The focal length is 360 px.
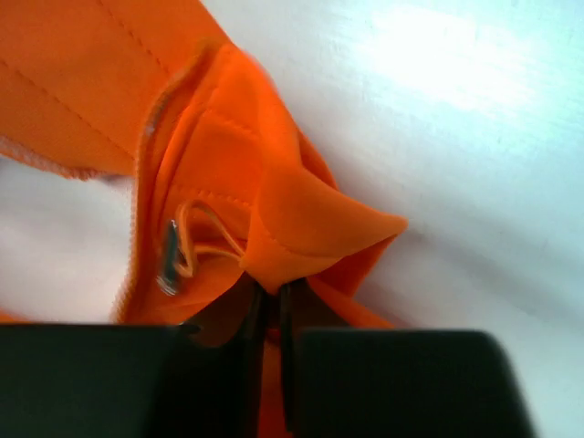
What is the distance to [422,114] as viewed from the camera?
172mm

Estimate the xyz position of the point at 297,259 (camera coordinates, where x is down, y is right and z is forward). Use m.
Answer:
(0.011, 0.001, 0.113)

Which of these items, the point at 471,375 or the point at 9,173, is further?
the point at 9,173

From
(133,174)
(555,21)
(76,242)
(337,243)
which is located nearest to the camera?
(337,243)

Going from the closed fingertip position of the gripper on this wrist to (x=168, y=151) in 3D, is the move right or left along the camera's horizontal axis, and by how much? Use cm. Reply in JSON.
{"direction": "left", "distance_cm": 5.9}

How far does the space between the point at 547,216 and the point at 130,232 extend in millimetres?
249

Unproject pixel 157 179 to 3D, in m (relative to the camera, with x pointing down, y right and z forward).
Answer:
(-0.024, -0.072, 0.190)

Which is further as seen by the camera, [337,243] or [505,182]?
[505,182]

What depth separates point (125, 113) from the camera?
0.678 feet

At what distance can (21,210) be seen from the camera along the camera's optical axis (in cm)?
29.3

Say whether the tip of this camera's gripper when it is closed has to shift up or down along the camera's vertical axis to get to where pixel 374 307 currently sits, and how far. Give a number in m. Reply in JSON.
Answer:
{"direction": "down", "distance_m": 0.029}

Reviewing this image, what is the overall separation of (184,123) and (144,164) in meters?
0.033

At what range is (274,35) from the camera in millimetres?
191

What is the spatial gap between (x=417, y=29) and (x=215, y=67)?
0.331 ft

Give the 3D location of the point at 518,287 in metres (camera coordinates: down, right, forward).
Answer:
(0.031, 0.110, 0.171)

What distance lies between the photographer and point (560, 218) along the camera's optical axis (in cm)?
16.0

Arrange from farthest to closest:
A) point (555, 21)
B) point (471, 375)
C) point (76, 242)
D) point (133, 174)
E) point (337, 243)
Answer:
point (76, 242), point (133, 174), point (555, 21), point (337, 243), point (471, 375)

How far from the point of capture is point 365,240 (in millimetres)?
131

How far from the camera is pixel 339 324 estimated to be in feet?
0.259

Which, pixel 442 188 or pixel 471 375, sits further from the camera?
pixel 442 188

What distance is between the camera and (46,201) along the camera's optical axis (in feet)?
0.916

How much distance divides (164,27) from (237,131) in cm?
7.7

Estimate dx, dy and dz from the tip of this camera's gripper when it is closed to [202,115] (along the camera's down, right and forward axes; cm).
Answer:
(-7.2, -4.0, 3.2)

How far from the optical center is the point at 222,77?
0.181m

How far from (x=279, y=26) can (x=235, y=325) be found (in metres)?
0.170

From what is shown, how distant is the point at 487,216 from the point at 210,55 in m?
0.162

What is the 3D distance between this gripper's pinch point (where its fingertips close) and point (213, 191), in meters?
0.060
